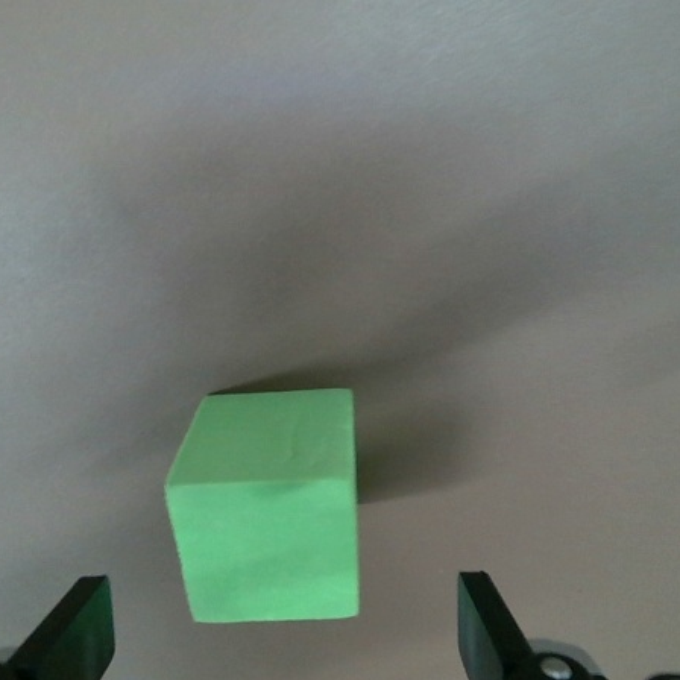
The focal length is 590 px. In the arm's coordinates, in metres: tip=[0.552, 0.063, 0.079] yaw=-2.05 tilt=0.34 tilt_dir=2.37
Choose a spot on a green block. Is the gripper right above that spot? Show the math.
Green block: pixel (269, 501)
Where the gripper would land: (297, 526)
Gap right in the image ~ -0.008 m
Gap up in the image ~ 0.009 m
Image right, in the arm's axes = (cos(yaw), sin(yaw)) = (cos(-2.05), sin(-2.05)) = (-0.461, -0.887)
Image up, in the arm's axes = (-sin(yaw), cos(yaw)) = (0.887, -0.461)
Move = gap right * image right + gap up * image up = -0.008 * (-0.461, -0.887) + 0.009 * (0.887, -0.461) = (0.012, 0.003) m
New position = tip + move = (0.552, 0.063) + (0.012, 0.003) = (0.564, 0.066) m
Length of the move = sqrt(0.012**2 + 0.003**2) = 0.012 m
Lined up (within 0.02 m)? 0.012 < 0.02, so yes
